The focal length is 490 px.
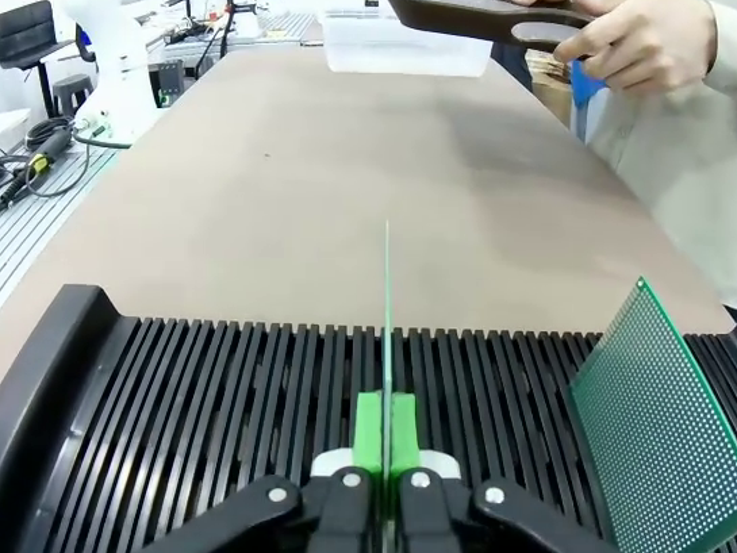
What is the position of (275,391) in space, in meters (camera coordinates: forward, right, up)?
(0.236, -0.047, -0.058)

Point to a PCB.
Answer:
[388,349]

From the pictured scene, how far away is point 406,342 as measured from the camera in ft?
0.900

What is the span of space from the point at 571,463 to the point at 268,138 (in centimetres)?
48.3

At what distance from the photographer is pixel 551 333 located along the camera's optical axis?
0.905ft

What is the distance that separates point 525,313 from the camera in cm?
31.9

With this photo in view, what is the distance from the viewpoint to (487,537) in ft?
0.306

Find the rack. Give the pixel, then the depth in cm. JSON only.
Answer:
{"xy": [218, 417], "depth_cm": 22.7}

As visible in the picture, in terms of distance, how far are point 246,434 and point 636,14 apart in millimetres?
371

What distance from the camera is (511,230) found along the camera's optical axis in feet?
1.323

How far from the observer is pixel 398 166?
0.497 m

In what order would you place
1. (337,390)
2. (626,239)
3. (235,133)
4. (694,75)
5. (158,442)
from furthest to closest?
(235,133) → (626,239) → (694,75) → (337,390) → (158,442)

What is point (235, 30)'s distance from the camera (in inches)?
70.62

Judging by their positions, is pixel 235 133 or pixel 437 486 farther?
pixel 235 133

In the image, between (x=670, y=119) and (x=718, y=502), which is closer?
(x=718, y=502)

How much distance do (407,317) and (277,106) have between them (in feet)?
1.517

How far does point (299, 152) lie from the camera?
52.1 cm

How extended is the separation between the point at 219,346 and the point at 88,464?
0.099 m

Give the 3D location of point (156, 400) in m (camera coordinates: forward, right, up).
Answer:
(0.226, -0.109, -0.063)
